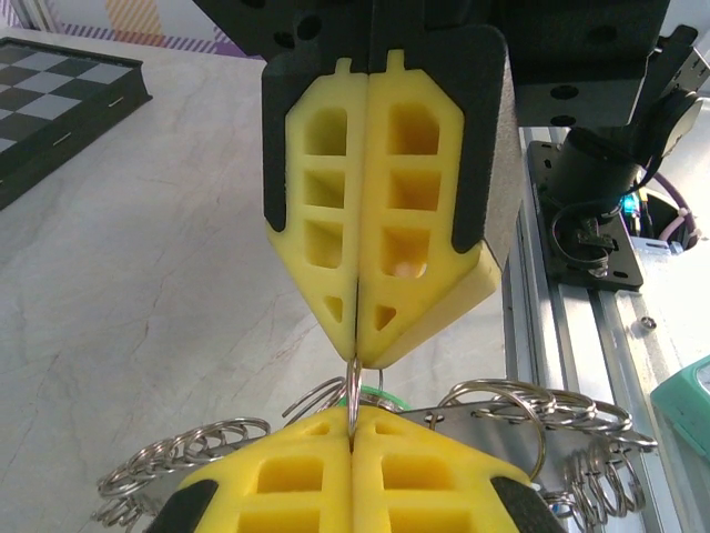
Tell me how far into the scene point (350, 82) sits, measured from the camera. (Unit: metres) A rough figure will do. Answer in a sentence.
The distance between the lens and point (350, 82) is 0.09 m.
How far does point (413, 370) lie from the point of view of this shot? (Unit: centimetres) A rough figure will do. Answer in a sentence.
Point (413, 370) sits 28 cm from the camera.
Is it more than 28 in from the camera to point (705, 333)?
No.
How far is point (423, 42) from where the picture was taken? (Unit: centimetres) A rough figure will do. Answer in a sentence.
Point (423, 42) lies at roughly 8 cm from the camera.
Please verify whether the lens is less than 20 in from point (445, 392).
Yes.
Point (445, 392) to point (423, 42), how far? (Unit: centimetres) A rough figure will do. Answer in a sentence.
Taking depth into account, point (445, 392) and point (423, 42) are 23 cm apart.
